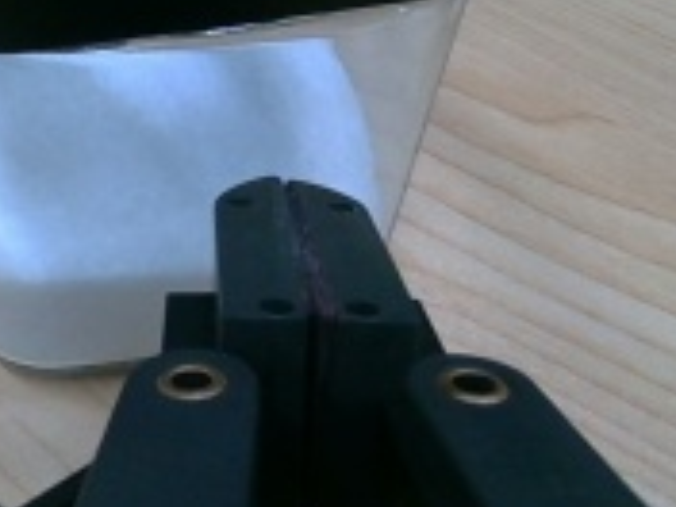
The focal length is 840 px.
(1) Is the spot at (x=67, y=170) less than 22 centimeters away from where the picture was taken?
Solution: Yes
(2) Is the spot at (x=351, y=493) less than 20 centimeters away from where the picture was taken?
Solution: Yes
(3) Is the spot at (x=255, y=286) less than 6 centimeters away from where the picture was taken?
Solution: No
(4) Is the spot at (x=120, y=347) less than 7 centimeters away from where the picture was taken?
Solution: No
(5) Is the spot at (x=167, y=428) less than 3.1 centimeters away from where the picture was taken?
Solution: No
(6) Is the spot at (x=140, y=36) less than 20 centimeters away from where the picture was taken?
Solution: Yes
